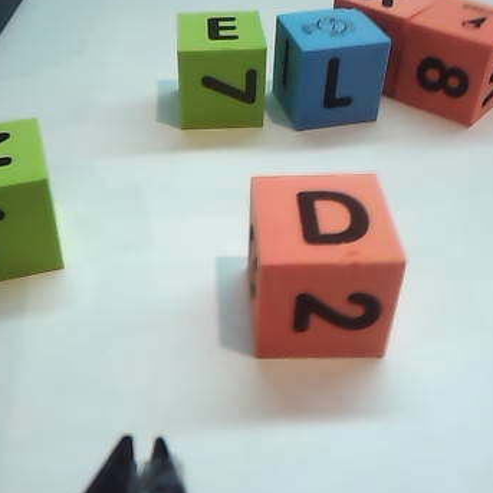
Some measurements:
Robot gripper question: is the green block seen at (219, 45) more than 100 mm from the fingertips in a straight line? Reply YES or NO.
YES.
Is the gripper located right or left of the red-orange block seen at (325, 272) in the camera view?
left
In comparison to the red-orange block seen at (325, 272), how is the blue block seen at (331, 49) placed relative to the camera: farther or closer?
farther
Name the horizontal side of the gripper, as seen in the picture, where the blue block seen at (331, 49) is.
right
